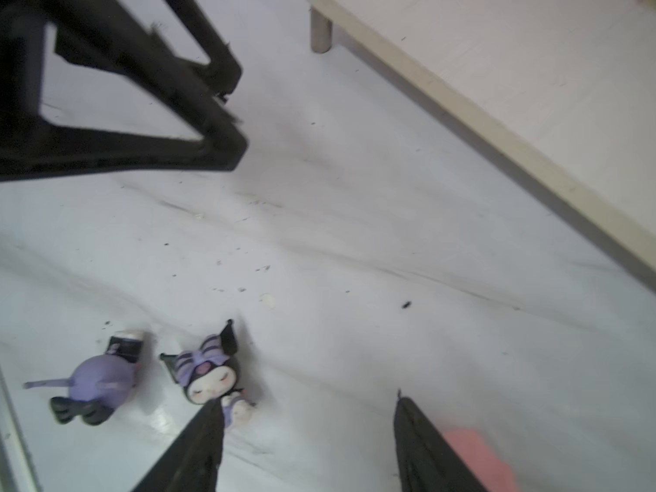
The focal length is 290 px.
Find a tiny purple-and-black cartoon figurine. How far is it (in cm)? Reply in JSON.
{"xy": [101, 381], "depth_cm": 17.5}
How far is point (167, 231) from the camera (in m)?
0.25
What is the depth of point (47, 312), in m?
0.23
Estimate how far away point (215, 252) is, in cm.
24.2
